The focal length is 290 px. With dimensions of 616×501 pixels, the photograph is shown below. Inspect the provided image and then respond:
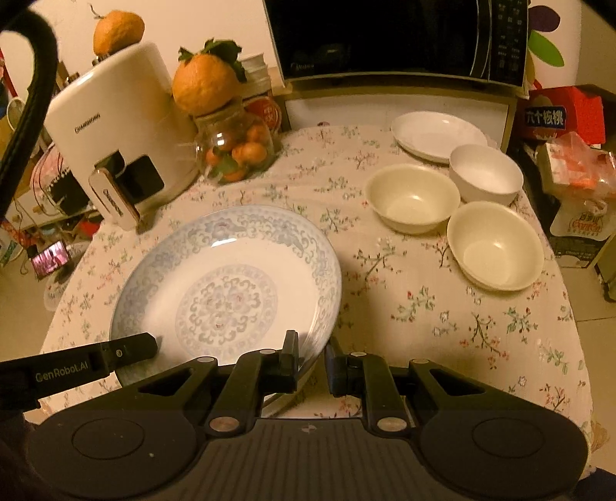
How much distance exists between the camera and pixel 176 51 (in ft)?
1.64

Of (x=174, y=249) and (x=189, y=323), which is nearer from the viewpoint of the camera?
(x=189, y=323)

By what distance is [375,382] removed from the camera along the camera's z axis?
7.5 cm

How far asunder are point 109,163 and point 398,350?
463 mm

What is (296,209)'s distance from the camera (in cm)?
38.4

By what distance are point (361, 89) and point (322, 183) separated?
24.1cm

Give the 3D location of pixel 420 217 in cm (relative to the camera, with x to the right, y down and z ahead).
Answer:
(14.2, -6.9, 34.4)

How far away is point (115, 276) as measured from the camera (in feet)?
1.26

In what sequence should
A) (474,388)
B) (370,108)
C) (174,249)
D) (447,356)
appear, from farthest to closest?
(370,108) > (447,356) > (174,249) > (474,388)

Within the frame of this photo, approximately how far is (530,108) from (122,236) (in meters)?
0.99

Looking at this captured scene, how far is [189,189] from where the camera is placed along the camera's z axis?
18.69 inches

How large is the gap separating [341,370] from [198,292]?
14.0 cm

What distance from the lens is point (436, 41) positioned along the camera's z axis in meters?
0.32

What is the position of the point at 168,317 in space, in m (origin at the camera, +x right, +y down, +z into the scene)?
(-0.104, 0.034, 0.191)

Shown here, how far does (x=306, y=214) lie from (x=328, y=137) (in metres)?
0.22

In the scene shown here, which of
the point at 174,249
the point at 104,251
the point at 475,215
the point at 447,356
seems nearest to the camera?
the point at 174,249

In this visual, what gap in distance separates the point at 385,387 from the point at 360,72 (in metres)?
0.50

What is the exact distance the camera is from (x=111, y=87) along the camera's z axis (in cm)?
27.8

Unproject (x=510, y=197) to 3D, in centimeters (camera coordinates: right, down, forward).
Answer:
(25.7, -9.5, 29.3)

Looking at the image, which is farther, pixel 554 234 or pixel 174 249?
pixel 554 234

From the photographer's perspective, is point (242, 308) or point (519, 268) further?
point (519, 268)

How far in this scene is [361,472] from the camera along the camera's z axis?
0.04 m

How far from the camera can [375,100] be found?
0.48 metres
